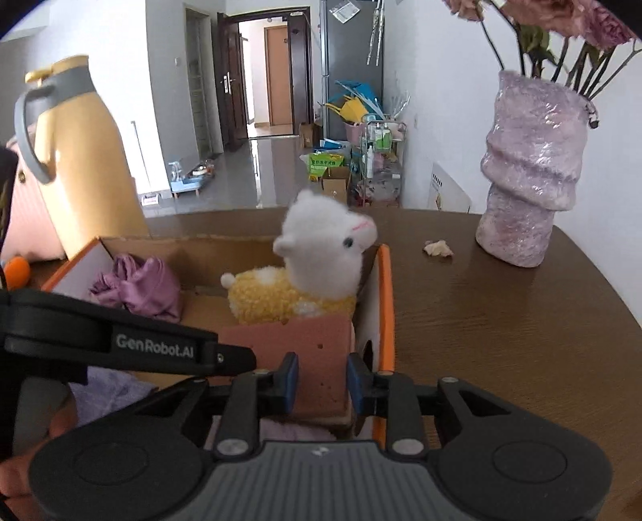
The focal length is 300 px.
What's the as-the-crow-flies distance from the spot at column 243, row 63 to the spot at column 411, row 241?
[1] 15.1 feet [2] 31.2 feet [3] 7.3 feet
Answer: [1] 15.1 feet
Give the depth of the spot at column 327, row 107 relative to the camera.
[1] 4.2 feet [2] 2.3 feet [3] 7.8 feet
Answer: [3] 7.8 feet
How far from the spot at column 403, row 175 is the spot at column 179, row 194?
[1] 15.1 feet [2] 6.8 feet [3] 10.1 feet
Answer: [2] 6.8 feet
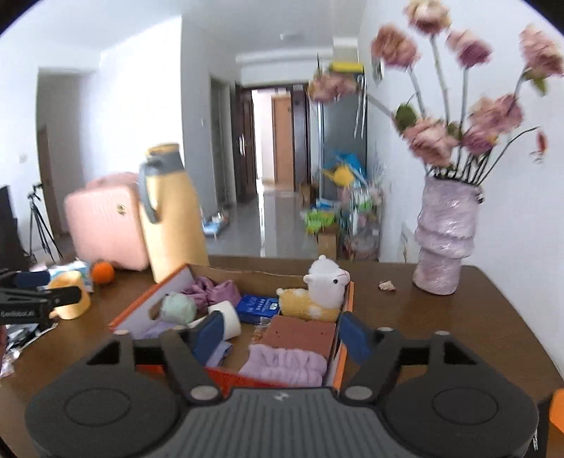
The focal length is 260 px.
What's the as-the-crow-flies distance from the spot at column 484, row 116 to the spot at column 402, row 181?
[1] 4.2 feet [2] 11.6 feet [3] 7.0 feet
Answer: [1] 4.2 feet
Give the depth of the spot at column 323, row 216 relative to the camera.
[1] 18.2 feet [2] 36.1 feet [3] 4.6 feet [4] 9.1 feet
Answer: [4] 9.1 feet
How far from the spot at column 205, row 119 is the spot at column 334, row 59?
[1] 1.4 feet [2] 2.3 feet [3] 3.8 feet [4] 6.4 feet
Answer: [4] 6.4 feet
